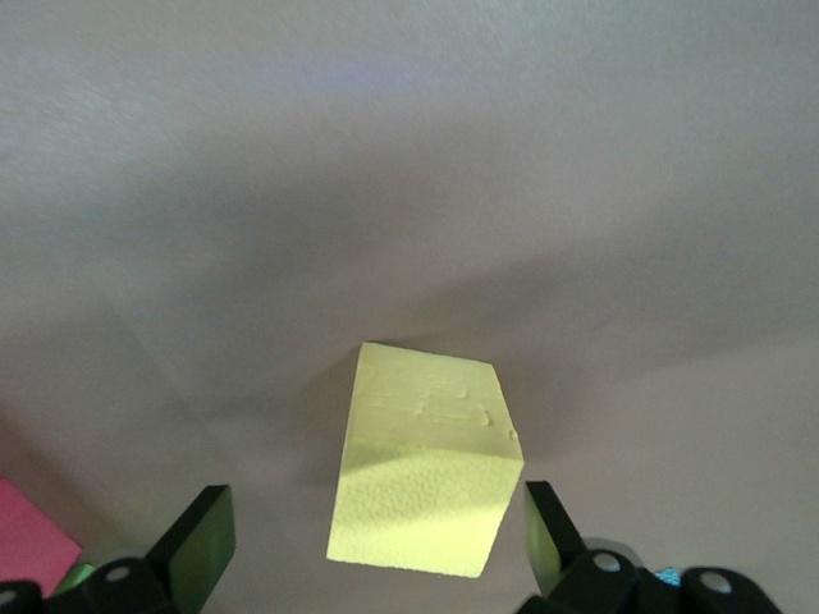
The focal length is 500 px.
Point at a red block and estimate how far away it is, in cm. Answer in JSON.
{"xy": [39, 553], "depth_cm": 25.4}
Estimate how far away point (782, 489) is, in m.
0.250
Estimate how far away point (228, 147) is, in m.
0.178
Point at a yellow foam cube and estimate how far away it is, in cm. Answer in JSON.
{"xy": [433, 459], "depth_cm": 16.1}
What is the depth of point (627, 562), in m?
0.104
